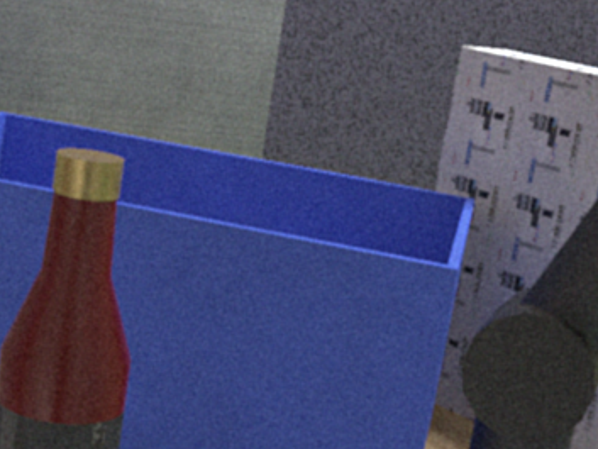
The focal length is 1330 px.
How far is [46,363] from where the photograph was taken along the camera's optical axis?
22.77 inches

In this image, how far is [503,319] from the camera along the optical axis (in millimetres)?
751

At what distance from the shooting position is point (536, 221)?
0.98 m

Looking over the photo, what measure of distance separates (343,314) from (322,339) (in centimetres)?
2.0

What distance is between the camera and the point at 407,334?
0.77 m

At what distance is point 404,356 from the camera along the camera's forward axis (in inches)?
30.30

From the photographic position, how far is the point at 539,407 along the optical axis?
2.466 feet

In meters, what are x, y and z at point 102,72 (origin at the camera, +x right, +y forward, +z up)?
(-0.219, 1.482, 0.170)

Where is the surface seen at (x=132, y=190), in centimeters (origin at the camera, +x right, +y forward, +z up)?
(-13.1, 104.5, 2.7)

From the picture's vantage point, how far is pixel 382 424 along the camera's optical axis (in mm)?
779

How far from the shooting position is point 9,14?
4.665ft

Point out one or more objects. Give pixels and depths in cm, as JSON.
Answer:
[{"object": "bottle", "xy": [56, 427], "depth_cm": 58.3}]

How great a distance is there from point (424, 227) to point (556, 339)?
28.0 centimetres
